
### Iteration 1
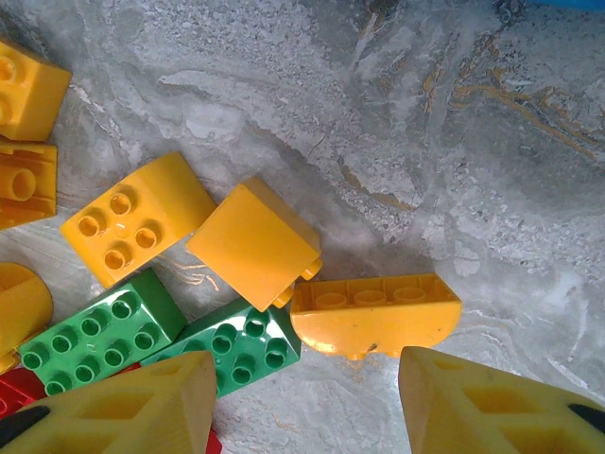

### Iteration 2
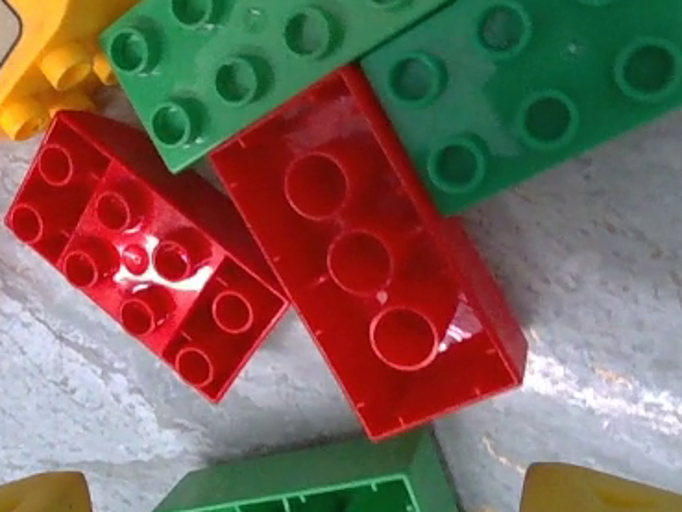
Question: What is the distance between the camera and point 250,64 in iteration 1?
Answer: 14.9cm


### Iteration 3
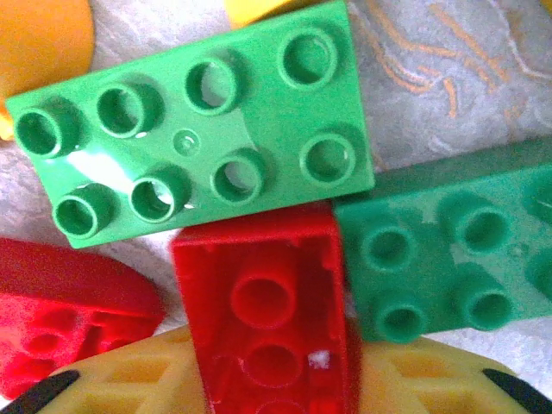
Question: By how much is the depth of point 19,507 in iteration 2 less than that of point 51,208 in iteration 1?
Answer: 8.1cm

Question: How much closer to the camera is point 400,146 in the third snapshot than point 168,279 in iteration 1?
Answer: 9.4cm


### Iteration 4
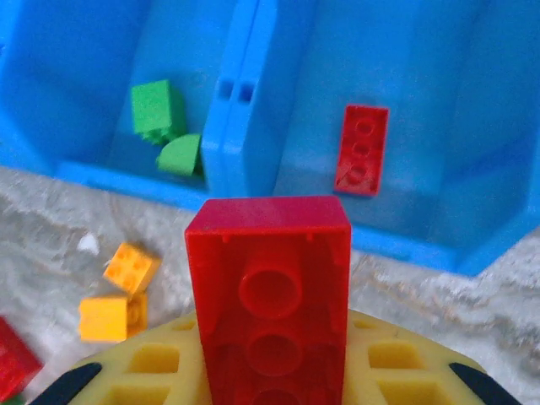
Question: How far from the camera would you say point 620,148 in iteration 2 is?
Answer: 13.4cm

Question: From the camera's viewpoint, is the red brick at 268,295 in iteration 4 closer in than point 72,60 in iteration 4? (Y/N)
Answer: Y

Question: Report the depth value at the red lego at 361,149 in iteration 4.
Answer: 24.8cm

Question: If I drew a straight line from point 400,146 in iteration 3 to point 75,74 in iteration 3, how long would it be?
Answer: 7.3cm

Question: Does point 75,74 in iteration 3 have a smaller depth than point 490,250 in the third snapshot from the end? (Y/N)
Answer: Y

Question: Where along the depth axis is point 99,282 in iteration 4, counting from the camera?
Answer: 28.8cm

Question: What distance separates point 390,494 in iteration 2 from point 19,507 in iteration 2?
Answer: 9.0cm

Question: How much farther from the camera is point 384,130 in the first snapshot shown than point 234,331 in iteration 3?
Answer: 8.3cm

